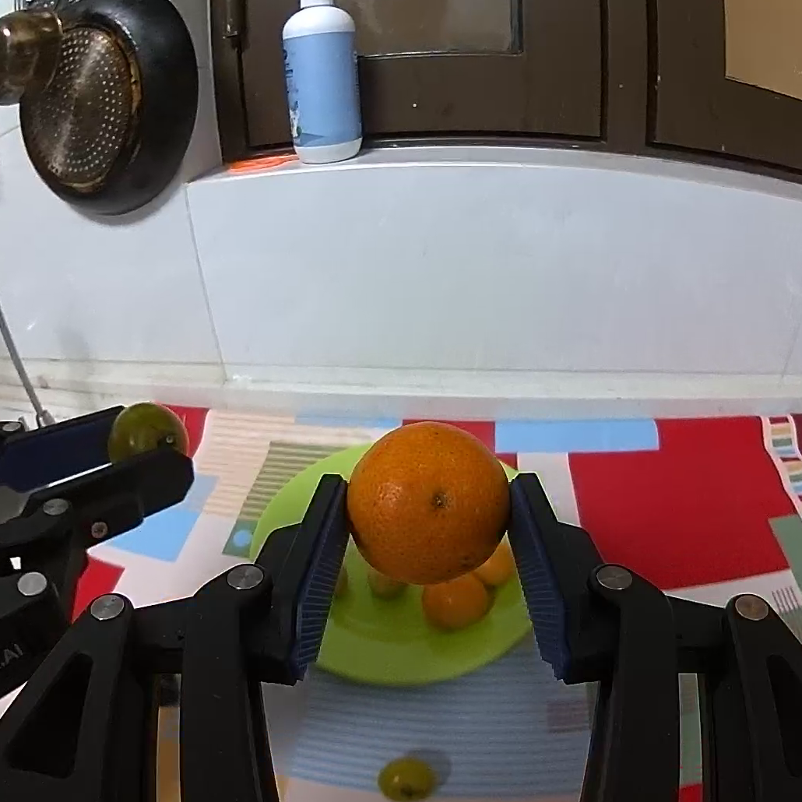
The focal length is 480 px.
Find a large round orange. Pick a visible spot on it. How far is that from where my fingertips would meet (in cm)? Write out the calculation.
Where the fingertips would meet: pixel (432, 489), depth ≈ 12.9 cm
Large round orange: pixel (427, 494), depth ≈ 10.4 cm
Ahead = object depth − fingertip depth = 10.4 − 12.9 = -2.5 cm
Right of the fingertips ≈ -0.1 cm
Down from the fingertips ≈ -0.6 cm
Total distance = √(ahead² + right² + down²) = √((-2.5)² + (-0.1)² + (-0.6)²) = 2.6 cm
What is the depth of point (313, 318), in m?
0.42
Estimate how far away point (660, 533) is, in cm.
32.6
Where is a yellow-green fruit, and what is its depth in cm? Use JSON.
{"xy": [142, 427], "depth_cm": 12.9}
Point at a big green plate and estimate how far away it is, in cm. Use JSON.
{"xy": [380, 641], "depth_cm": 25.9}
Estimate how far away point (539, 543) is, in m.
0.09
